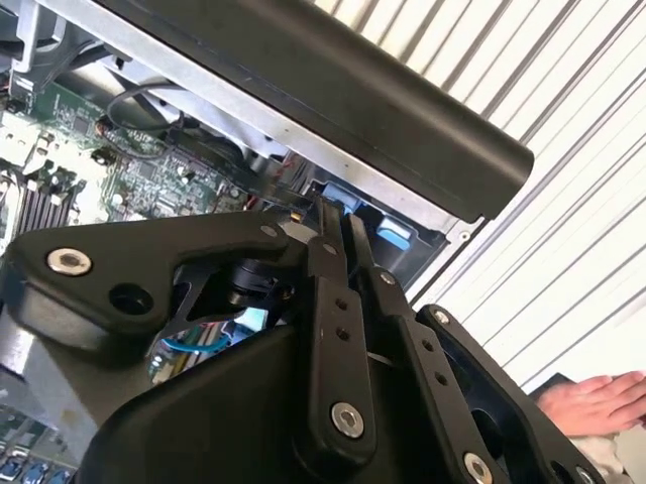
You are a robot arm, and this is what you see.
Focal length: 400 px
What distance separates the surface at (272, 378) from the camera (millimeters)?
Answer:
75mm.
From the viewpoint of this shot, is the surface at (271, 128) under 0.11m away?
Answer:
No.
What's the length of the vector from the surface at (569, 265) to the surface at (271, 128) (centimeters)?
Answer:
32.7cm.
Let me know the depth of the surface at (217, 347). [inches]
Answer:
11.6in.
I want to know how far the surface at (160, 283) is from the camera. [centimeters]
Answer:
7.4cm.
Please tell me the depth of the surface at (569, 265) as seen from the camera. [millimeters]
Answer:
363mm.
